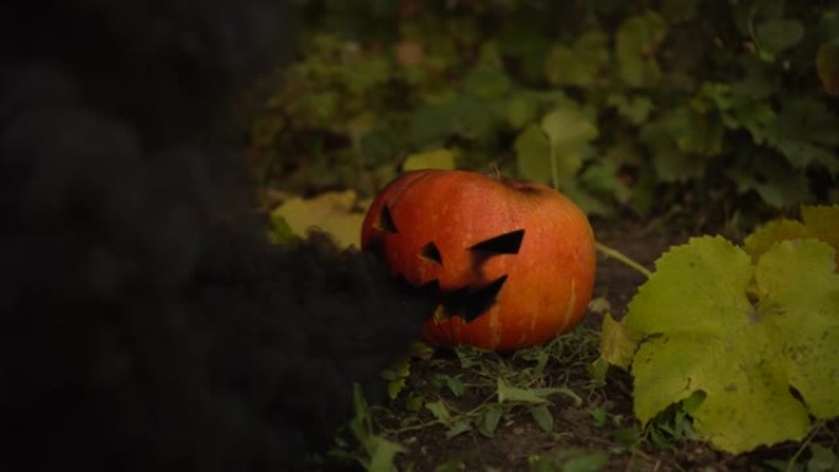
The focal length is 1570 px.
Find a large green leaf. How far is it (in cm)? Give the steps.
Pixel: (640, 49)
Endpoints: (635, 86), (645, 12)
Span in pixels = sqrt((645 - 635)^2 + (86 - 12)^2) = 75 px
Real span ≈ 11.2 cm
Distance = focal length * real span / span in pixels = 1570 * 11.2 / 75 = 234.5 cm
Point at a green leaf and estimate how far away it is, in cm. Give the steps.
Pixel: (324, 216)
Endpoints: (275, 210), (361, 221)
Span in pixels = sqrt((361 - 275)^2 + (221 - 210)^2) = 87 px
Real span ≈ 10.7 cm
Distance = focal length * real span / span in pixels = 1570 * 10.7 / 87 = 193.1 cm
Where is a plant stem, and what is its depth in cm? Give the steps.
Pixel: (622, 259)
Endpoints: (595, 243), (650, 275)
Span in pixels = sqrt((650 - 595)^2 + (275 - 243)^2) = 64 px
Real span ≈ 7.7 cm
Distance = focal length * real span / span in pixels = 1570 * 7.7 / 64 = 188.9 cm
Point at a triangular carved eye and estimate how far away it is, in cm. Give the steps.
Pixel: (502, 243)
Endpoints: (470, 249), (523, 238)
Span in pixels = sqrt((523 - 470)^2 + (249 - 238)^2) = 54 px
Real span ≈ 5.6 cm
Distance = focal length * real span / span in pixels = 1570 * 5.6 / 54 = 162.8 cm
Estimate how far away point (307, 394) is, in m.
1.369
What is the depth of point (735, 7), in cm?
223.1
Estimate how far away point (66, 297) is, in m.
1.202
